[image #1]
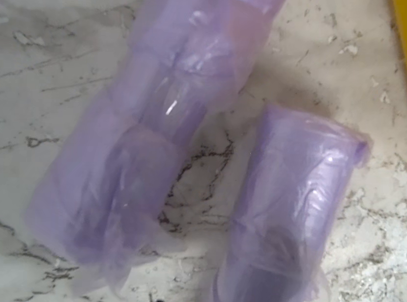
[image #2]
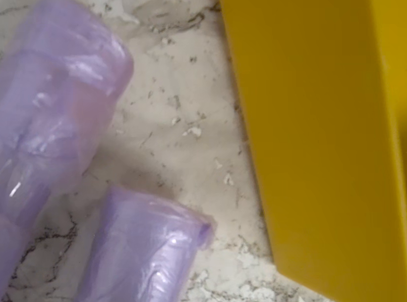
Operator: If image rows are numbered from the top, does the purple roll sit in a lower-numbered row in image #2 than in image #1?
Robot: No
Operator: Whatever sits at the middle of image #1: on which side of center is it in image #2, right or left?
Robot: Left
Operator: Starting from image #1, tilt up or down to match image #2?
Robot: Up
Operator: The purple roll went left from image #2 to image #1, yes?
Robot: No
